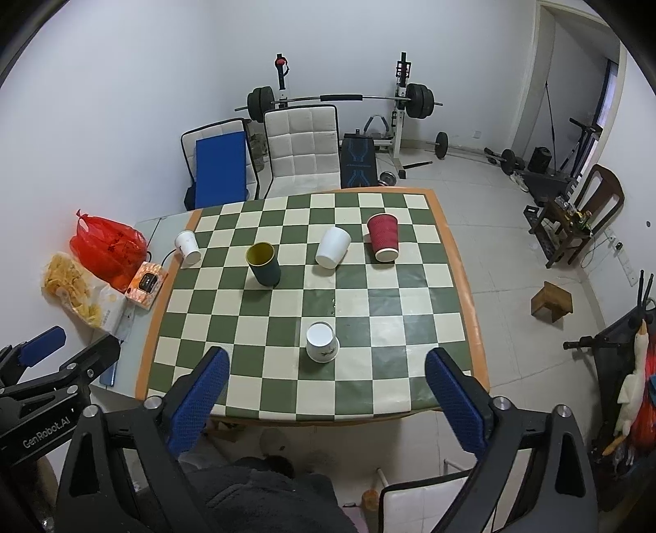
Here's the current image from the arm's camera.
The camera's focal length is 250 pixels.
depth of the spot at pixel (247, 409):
50 cm
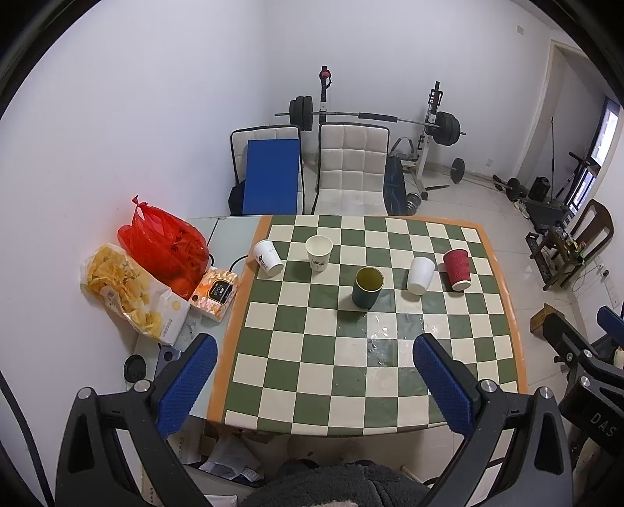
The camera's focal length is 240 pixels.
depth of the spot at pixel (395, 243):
77 cm
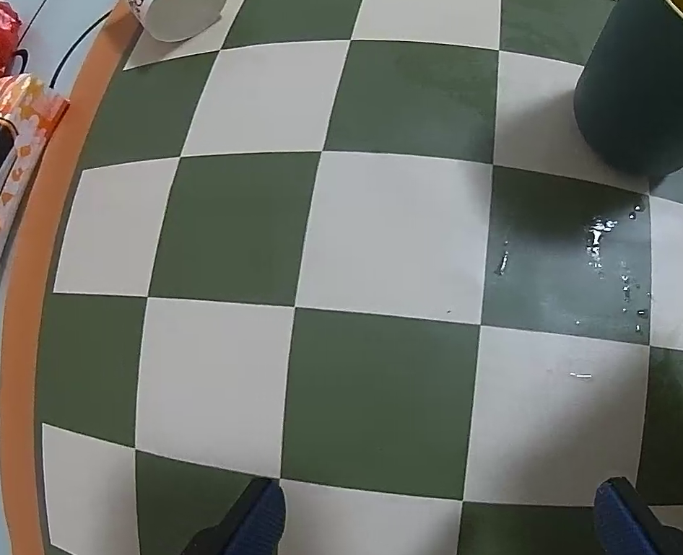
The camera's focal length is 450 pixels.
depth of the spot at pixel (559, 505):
15 cm
